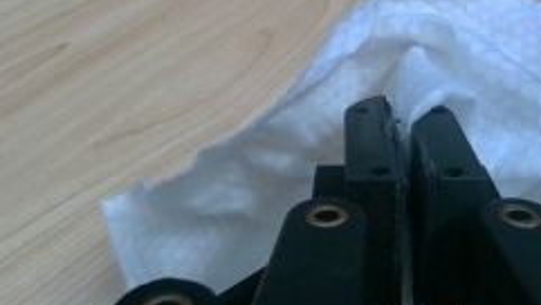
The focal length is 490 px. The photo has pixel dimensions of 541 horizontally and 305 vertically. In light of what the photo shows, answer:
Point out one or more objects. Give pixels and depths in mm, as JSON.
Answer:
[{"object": "wipe", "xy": [456, 66], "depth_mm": 100}, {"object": "desk", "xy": [97, 23], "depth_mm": 251}]

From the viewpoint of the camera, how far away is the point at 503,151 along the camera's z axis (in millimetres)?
94

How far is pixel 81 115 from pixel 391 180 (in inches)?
6.88

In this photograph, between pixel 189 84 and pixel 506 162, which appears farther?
pixel 189 84

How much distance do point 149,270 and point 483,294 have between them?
0.107 meters

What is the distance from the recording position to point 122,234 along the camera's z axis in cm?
16.1

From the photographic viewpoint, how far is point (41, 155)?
209 millimetres

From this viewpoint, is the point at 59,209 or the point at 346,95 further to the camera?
the point at 59,209

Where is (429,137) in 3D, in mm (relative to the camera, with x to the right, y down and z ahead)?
(29, -3, 86)

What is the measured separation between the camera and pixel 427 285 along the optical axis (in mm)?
78

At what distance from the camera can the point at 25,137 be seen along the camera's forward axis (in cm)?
21.4

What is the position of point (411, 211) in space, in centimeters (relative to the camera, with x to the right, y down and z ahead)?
(2.6, 1.1, 8.8)

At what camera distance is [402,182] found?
9.1cm

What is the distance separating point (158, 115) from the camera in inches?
8.66

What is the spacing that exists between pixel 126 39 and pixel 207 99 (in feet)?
0.180

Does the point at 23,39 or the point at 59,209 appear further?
the point at 23,39

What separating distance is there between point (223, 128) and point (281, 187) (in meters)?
0.088

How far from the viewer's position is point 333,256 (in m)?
0.063
